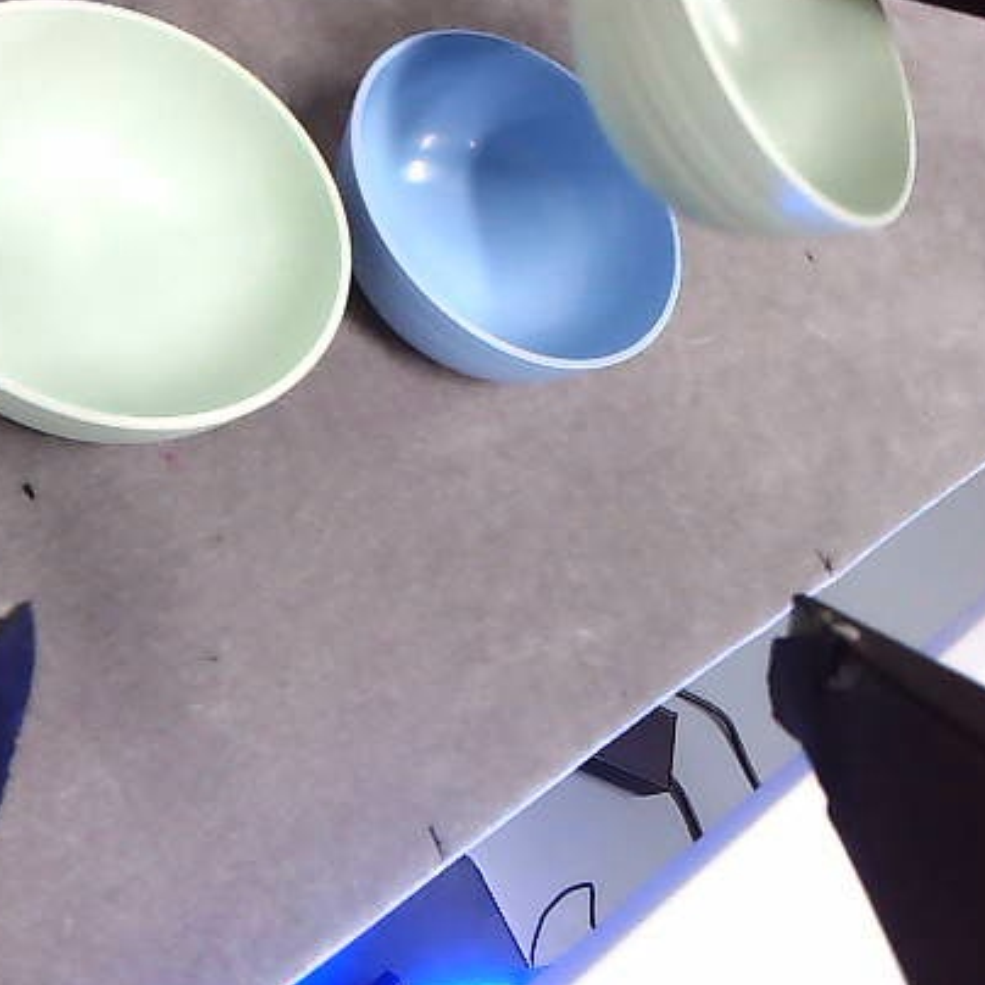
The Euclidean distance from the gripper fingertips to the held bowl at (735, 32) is 0.329 metres.
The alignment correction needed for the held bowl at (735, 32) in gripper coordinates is 0.115 metres to the right and 0.060 metres up.
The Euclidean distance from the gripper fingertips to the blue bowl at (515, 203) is 0.331 metres.
